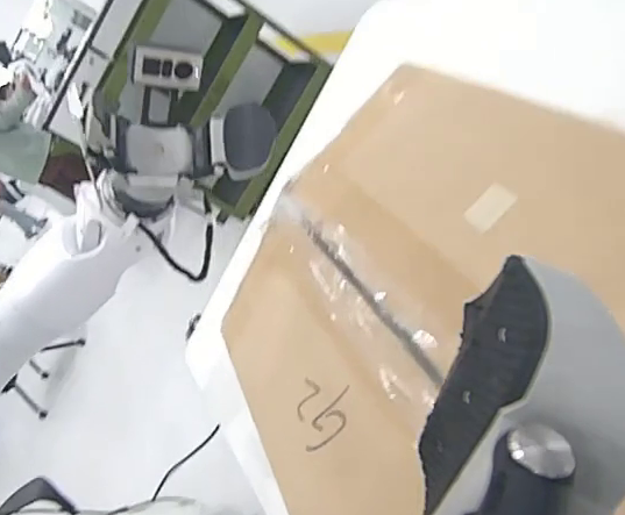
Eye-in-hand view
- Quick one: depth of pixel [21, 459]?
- 122.2 inches.
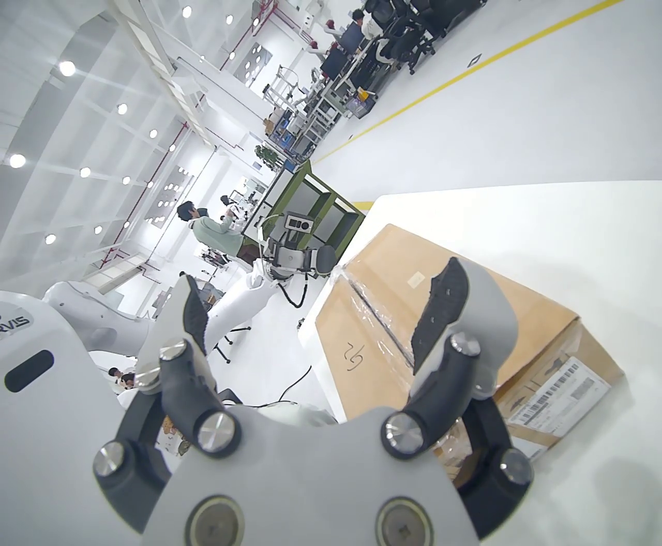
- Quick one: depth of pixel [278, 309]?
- 113.8 inches.
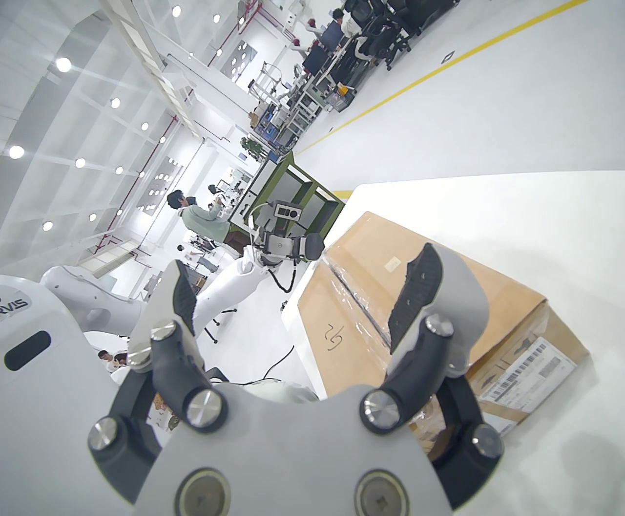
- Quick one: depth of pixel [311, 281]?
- 19.3 inches.
